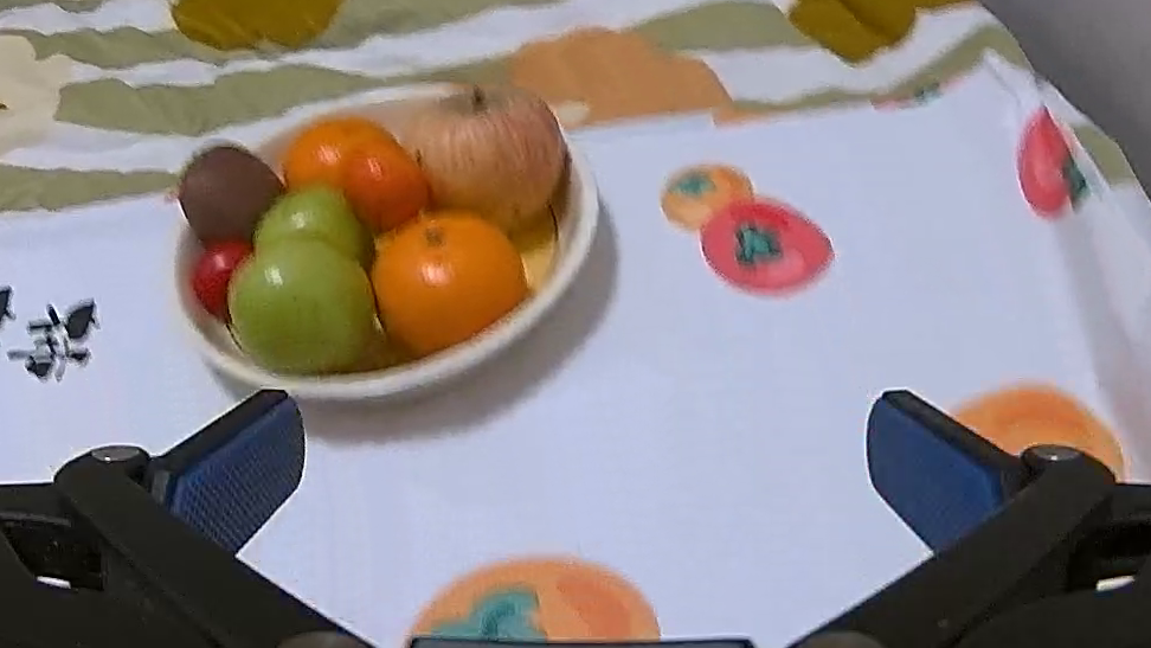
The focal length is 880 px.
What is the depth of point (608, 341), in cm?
36.8
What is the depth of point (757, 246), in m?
0.403
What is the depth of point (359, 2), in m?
0.935
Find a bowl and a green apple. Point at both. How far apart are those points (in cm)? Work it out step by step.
Bowl: pixel (566, 244), depth: about 38.3 cm
Green apple: pixel (297, 297), depth: about 31.3 cm
Difference in the image plane: about 10.0 cm
Depth difference = 38.3 - 31.3 = 7.0 cm
Total distance = sqrt(difference in the image plane^2 + depth difference^2) = sqrt(10.0^2 + 7.0^2) = 12.2 cm
